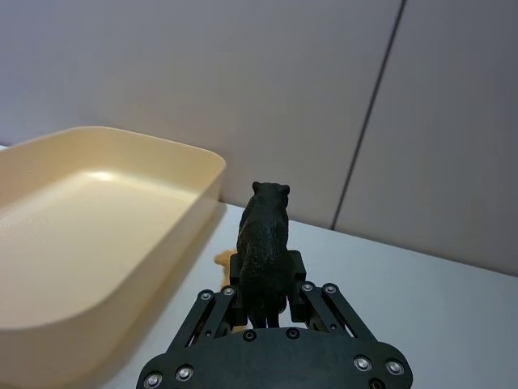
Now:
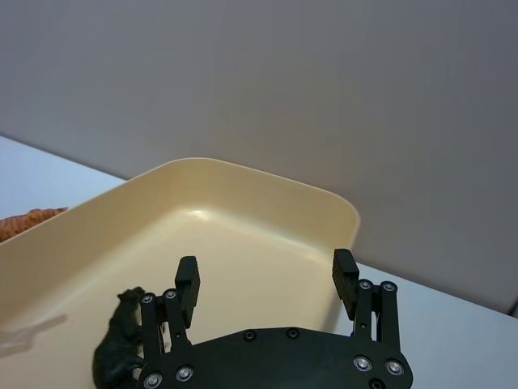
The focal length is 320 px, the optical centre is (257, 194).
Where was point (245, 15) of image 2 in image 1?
[130, 10]
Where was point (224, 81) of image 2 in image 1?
[116, 62]
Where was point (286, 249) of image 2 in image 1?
[176, 197]
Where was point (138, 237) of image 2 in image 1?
[44, 191]
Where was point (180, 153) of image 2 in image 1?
[81, 125]
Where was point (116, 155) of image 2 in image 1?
[15, 129]
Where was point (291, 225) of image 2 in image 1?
[179, 179]
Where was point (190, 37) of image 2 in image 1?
[85, 24]
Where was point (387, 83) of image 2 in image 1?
[235, 66]
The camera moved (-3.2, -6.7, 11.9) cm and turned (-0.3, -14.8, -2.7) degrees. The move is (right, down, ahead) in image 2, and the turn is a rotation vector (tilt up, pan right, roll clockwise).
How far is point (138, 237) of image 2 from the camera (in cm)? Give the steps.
Match in image 1: (44, 191)
Lens distortion: small
Without the rotation = (44, 191) rotated by (0.3, 14.8, 2.7) degrees = (148, 183)
Shift in y = 183 - 237 = -54 px
Pixels from centre = 183 - 194 = -11 px
Depth = (focal length × move down - pixels from centre × move ahead) / shift = (320 × (-6.7) - (-11) × 11.9) / (-54) = (-2144 - (-130.9)) / (-54) = -2013.1 / (-54) = 37.3 cm
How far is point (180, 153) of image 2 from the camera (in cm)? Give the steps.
Match in image 1: (81, 125)
Lens distortion: small
Without the rotation = (81, 125) rotated by (0.3, 14.8, 2.7) degrees = (180, 124)
Shift in y = 124 - 153 = -29 px
Pixels from centre = 124 - 194 = -70 px
Depth = (focal length × move down - pixels from centre × move ahead) / shift = (320 × (-6.7) - (-70) × 11.9) / (-29) = (-2144 - (-833)) / (-29) = -1311 / (-29) = 45.2 cm
